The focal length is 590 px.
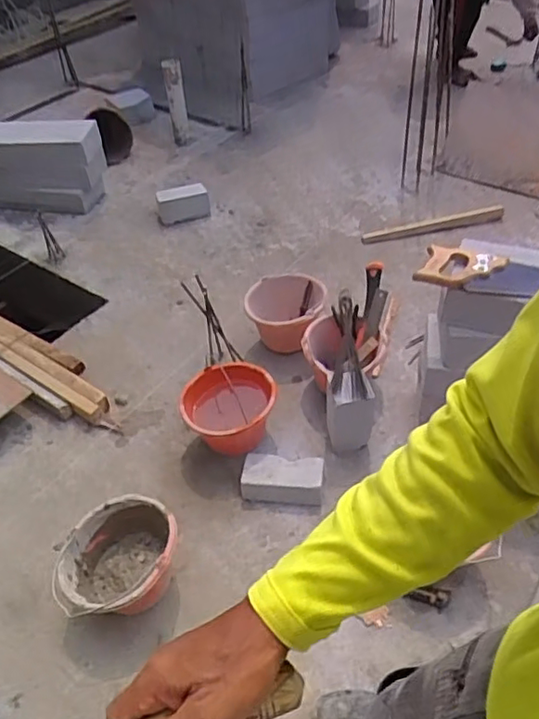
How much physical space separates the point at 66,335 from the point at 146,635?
40.94 inches

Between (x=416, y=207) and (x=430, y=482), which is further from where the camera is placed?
(x=416, y=207)

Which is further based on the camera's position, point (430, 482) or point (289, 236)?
point (289, 236)

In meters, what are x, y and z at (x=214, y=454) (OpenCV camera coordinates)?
(-0.147, 0.256, 1.600)

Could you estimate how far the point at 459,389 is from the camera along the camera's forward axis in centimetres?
39.4

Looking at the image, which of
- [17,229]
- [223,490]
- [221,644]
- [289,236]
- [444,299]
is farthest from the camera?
[17,229]

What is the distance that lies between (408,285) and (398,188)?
655 millimetres

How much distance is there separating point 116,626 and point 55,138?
2028mm

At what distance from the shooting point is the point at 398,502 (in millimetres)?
384

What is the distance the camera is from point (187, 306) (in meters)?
2.086

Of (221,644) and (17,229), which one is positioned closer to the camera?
(221,644)

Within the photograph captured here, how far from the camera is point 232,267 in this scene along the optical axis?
223.1 cm

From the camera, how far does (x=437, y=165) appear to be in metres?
2.511

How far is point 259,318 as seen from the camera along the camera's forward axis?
179.0 centimetres

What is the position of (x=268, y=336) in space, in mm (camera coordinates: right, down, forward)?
(-2, -71, 1837)

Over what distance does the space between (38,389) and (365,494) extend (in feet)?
5.155

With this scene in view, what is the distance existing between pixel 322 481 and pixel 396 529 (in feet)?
3.619

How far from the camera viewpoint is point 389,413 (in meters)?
1.665

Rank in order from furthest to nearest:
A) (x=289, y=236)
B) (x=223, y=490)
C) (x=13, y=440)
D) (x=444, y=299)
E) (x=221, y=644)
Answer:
(x=289, y=236), (x=13, y=440), (x=223, y=490), (x=444, y=299), (x=221, y=644)

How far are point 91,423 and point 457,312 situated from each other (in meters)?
1.056

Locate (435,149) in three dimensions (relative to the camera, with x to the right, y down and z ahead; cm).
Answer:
(70.6, -88.9, 253.1)

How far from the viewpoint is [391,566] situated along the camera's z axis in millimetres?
378

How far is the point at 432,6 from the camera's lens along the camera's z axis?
7.788 feet
